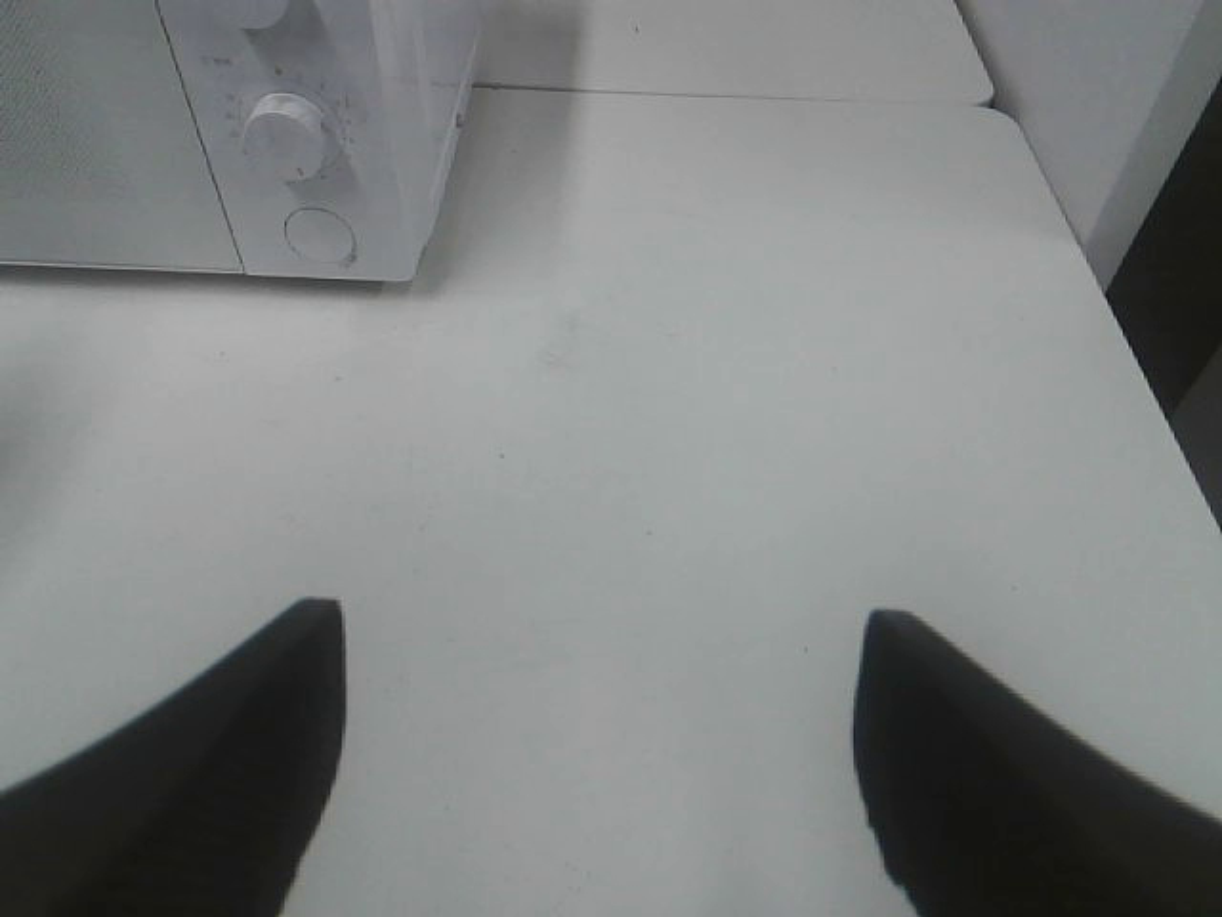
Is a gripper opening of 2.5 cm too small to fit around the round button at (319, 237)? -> Yes
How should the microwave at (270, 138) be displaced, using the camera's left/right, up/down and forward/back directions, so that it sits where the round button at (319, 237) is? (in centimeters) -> 0.4 right, 3.4 down, 6.0 forward
